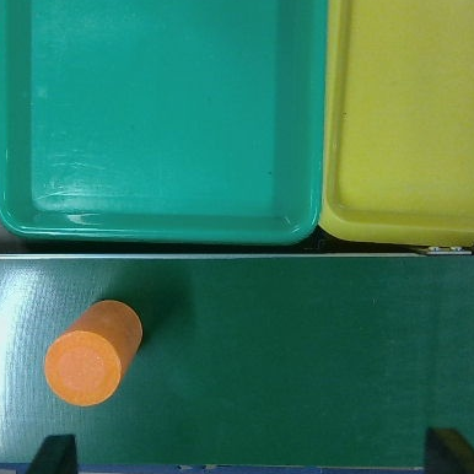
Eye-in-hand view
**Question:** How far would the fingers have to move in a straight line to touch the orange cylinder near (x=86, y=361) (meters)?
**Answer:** The gap is 0.160 m.

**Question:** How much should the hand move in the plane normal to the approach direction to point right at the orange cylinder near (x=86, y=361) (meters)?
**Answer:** You'd move 0.075 m to the left and 0.023 m down.

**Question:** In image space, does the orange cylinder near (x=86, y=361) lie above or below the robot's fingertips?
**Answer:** In the picture, the orange cylinder near (x=86, y=361) is above the robot's fingertips.

